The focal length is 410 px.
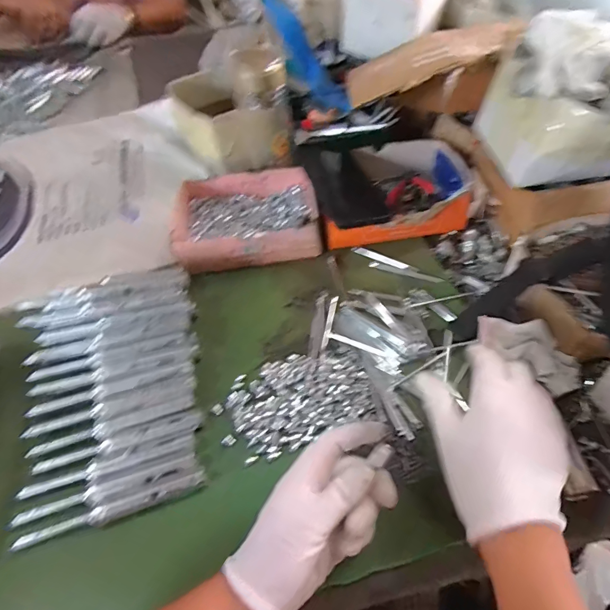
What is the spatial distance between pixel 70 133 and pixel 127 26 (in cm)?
41.9

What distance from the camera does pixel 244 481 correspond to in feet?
1.23

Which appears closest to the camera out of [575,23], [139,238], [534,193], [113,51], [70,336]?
[575,23]

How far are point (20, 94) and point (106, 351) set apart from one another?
72.5cm

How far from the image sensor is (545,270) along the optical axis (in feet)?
1.27

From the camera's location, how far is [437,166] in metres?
0.56

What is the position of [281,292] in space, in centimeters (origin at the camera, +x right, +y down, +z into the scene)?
(-2.4, -1.6, 50.4)

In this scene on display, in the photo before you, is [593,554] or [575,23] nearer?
[575,23]

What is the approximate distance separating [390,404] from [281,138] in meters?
0.39

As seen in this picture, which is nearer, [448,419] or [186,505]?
[448,419]

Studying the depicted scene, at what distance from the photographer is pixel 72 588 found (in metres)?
0.34

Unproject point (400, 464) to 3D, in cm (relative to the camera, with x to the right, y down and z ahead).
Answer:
(8.7, 14.1, 35.5)

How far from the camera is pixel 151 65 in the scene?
112.8cm

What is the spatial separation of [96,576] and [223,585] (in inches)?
4.97

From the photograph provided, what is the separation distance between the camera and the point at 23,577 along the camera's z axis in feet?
1.14

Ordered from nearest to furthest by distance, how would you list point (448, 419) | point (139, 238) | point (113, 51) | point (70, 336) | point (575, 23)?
point (448, 419) < point (575, 23) < point (70, 336) < point (139, 238) < point (113, 51)

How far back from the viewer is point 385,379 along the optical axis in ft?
1.34

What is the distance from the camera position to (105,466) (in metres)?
0.39

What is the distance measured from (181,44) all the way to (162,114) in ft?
1.97

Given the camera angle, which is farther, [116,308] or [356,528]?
[116,308]

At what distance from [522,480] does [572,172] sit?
0.31m

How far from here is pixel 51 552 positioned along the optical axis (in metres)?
0.35

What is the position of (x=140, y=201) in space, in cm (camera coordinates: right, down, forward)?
(-22.9, -14.8, 62.3)
